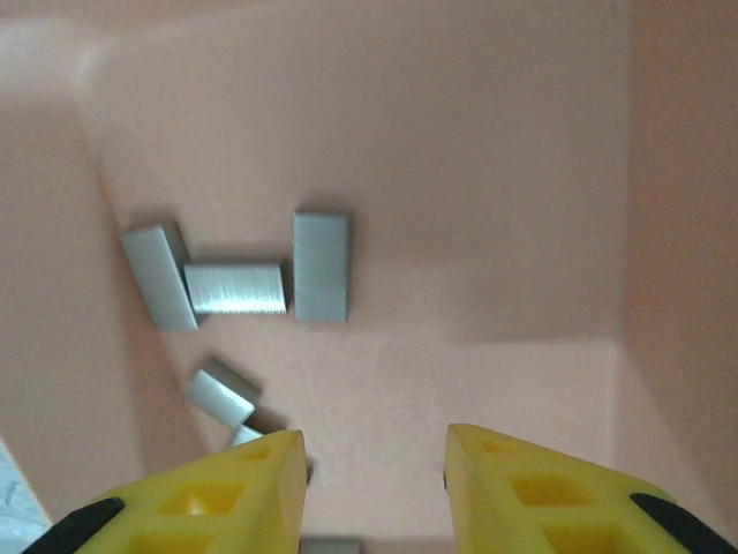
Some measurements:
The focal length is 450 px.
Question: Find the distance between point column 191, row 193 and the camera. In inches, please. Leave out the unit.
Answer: 4.2

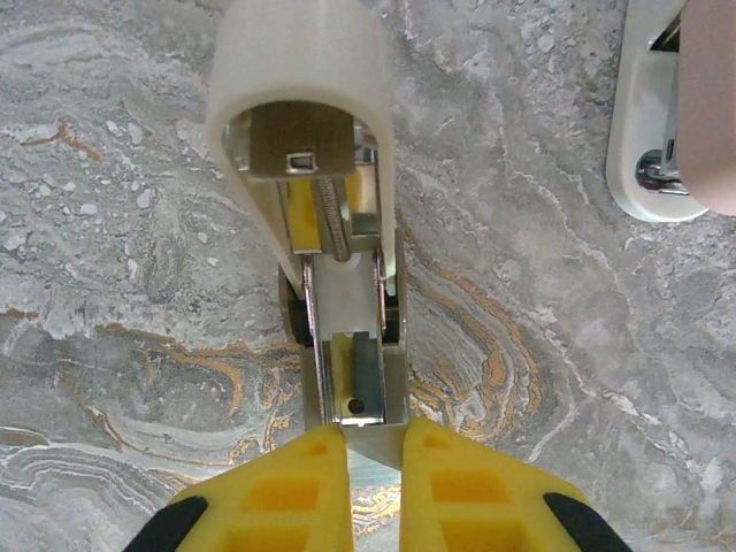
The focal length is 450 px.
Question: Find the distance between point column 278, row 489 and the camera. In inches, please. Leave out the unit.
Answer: 2.8

